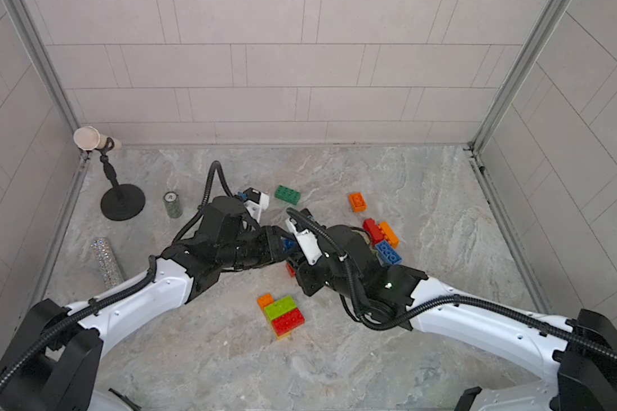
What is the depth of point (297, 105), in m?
1.143
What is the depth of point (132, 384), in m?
0.802
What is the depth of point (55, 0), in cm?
90.9
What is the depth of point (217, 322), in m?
0.883
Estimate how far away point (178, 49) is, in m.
1.007
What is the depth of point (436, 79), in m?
1.082
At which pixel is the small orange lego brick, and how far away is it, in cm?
(358, 205), 106.4 cm
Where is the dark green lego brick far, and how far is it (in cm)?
(287, 193), 108.7 cm
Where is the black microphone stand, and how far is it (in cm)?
(123, 202), 106.6 cm
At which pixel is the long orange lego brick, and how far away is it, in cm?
(390, 233), 100.4 cm
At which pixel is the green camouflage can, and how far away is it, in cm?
(172, 199), 100.7 cm
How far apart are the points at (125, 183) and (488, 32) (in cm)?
97.3
